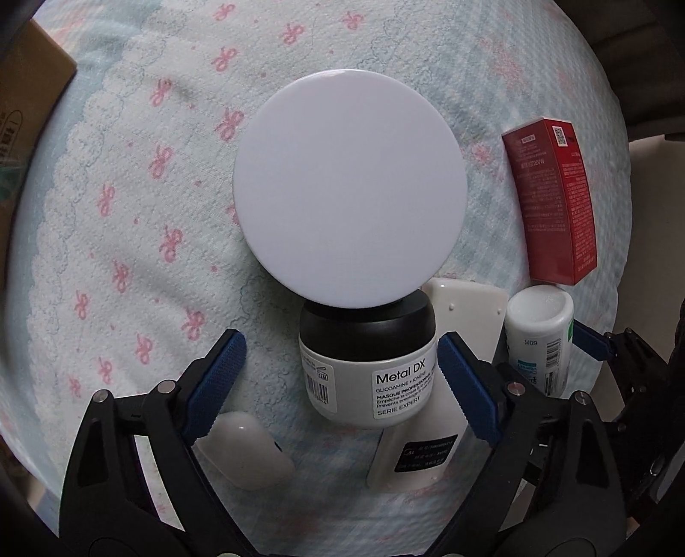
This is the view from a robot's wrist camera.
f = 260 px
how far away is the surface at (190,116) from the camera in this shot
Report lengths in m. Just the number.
0.096

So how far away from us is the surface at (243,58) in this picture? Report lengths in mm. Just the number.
97

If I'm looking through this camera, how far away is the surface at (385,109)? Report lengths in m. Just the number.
0.064

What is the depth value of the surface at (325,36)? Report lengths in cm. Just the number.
10.3

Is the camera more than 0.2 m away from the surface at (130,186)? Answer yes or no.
no

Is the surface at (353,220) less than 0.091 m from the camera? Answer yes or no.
yes

